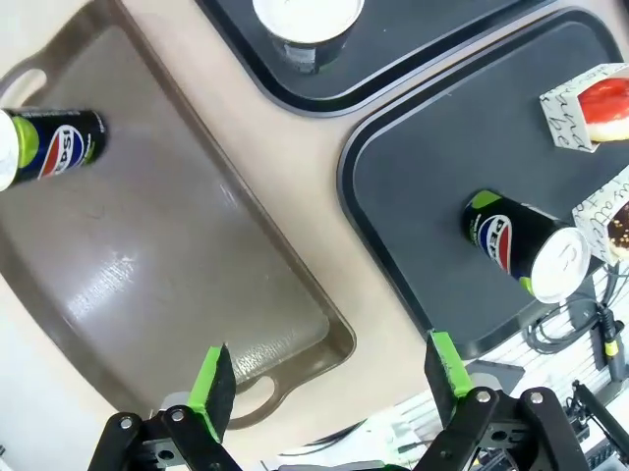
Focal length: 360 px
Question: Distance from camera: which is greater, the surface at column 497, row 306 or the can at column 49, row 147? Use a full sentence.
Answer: From the camera's viewpoint, the farther of the surface at column 497, row 306 and the can at column 49, row 147 is the surface at column 497, row 306.

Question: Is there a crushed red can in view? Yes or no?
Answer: no

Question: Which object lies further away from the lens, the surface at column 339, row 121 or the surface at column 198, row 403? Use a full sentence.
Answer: Between the surface at column 339, row 121 and the surface at column 198, row 403, the greater distance from the camera belongs to the surface at column 339, row 121.

